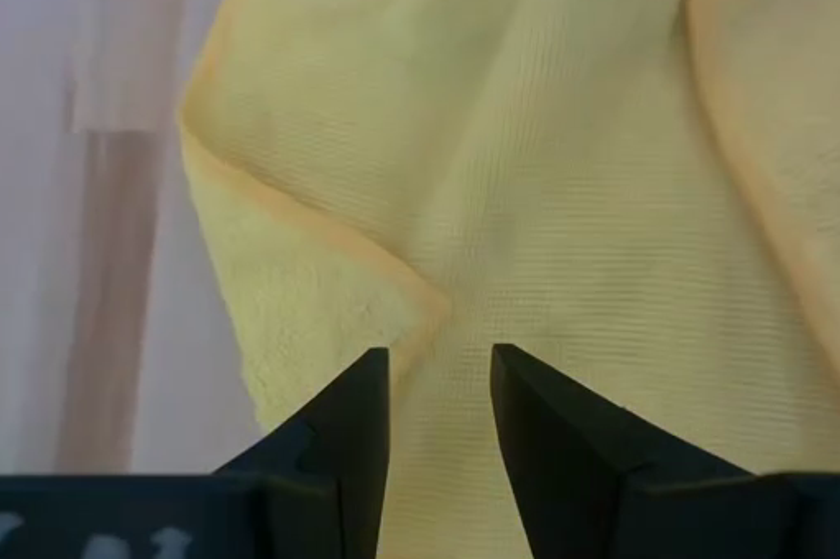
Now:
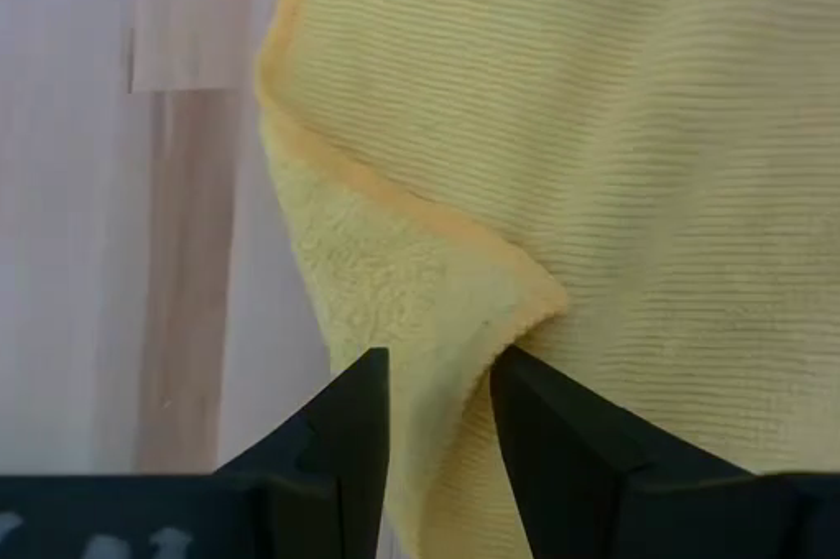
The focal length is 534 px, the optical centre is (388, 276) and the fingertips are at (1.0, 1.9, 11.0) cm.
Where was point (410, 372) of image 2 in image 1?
[315, 372]
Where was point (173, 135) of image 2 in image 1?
[104, 170]
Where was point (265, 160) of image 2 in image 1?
[187, 184]
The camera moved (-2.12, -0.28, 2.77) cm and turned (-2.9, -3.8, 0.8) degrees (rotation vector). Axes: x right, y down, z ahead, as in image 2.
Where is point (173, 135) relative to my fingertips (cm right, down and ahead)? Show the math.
Match in image 1: (104, 170)
Lens distortion: small
Corrected for the turn = (104, 170) rotated by (2.9, 3.8, -0.8) degrees = (144, 149)
Parallax in x = 144 − 173 = -29 px
Pixels from centre = 144 − 388 = -244 px
Depth = (focal length × move right − pixels from centre × move ahead) / parallax = (534 × (-2.12) − (-244) × 2.77) / (-29) = (-1132.08 − (-675.88)) / (-29) = -456.2 / (-29) = 15.7 cm
Right of the camera = (x − centre x) × depth / focal length = (173 − 388) × 15.7 / 534 = -6.3 cm
Down from the camera = (y − centre y) × depth / focal length = (135 − 276) × 15.7 / 534 = -4.1 cm
From the fingertips = (right, down, depth) − fingertips = (-6.3, -4.1, 15.7) − (1.0, 1.9, 11.0) = (-7.3, -6.0, 4.7) cm
If I closed now, would that point be between the fingertips? no
